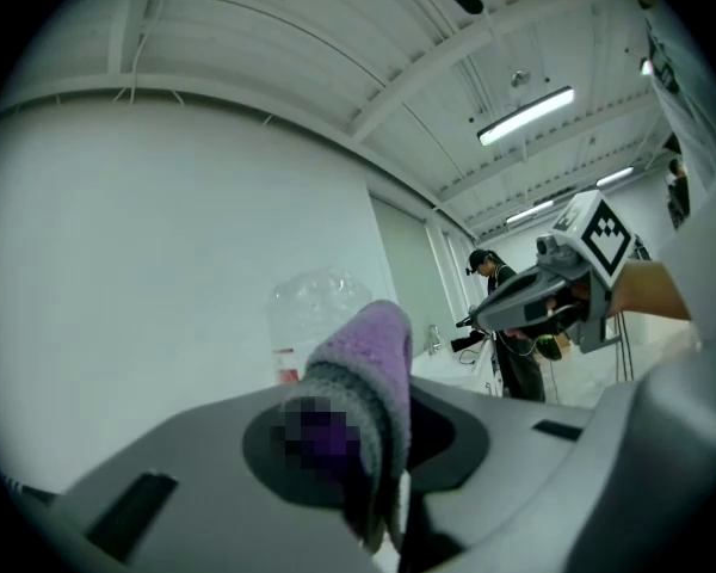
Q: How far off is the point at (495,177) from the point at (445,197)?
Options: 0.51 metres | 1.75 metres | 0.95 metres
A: 0.95 metres
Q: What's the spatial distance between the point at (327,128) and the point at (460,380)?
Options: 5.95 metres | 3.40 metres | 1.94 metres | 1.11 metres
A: 1.94 metres
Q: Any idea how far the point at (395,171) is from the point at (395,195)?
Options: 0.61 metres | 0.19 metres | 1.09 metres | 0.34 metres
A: 0.34 metres
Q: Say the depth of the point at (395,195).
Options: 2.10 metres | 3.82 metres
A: 2.10 metres
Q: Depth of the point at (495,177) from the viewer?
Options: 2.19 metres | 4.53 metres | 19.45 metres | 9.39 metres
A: 2.19 metres
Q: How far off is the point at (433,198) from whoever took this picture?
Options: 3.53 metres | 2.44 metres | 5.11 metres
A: 2.44 metres
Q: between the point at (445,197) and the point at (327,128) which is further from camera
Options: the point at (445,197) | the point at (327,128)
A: the point at (445,197)
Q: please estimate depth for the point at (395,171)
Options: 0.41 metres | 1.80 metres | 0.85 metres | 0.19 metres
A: 1.80 metres
